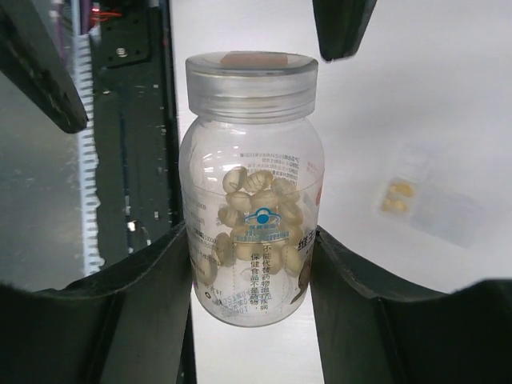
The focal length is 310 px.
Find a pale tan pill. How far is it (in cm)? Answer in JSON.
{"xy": [234, 180], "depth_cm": 8.7}
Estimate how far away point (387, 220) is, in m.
0.313
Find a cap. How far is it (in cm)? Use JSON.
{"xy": [235, 87], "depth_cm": 7.5}
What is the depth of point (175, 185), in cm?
37.8
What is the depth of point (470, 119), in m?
0.298
